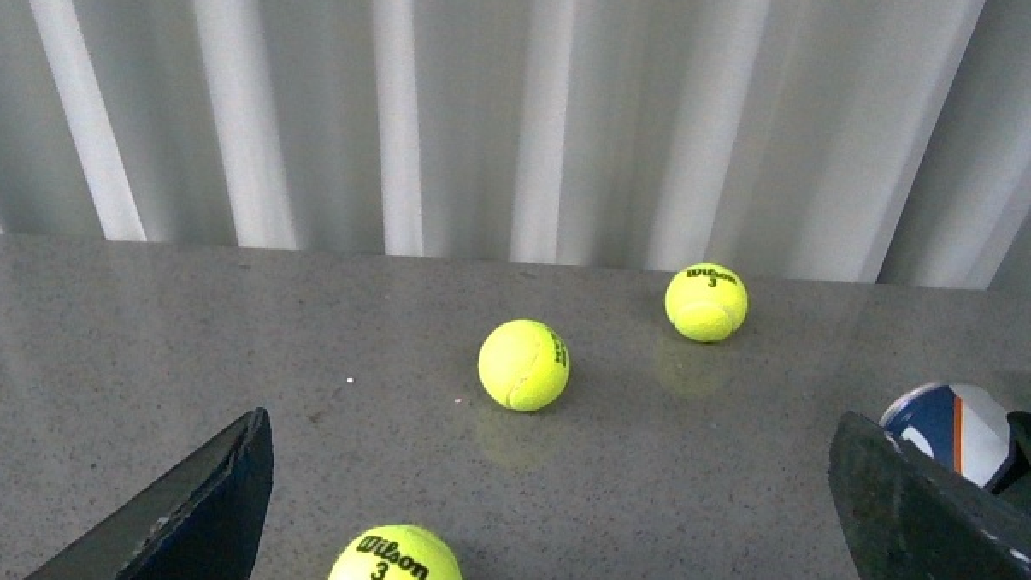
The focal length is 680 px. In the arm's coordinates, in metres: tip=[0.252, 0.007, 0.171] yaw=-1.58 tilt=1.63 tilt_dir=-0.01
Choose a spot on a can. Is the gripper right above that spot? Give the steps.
Can: pixel (953, 421)
Where the gripper would land: below the image
Offset right in the image ≈ 0.238 m
Offset up in the image ≈ 0.202 m
Image right, in the arm's axes = (cos(yaw), sin(yaw)) = (cos(-1.58), sin(-1.58)) = (-0.009, -1.000)
Image up, in the arm's axes = (-sin(yaw), cos(yaw)) = (1.000, -0.009)
Move = offset right × image right + offset up × image up = 0.238 × (-0.009, -1.000) + 0.202 × (1.000, -0.009) = (0.200, -0.240) m
Goal = tip + move = (0.252, 0.007) + (0.200, -0.240) = (0.452, -0.233) m
Length of the move = √(0.200² + (-0.240)²) = 0.312 m
Lined up (within 0.02 m)? 0.312 ≥ 0.02, so no
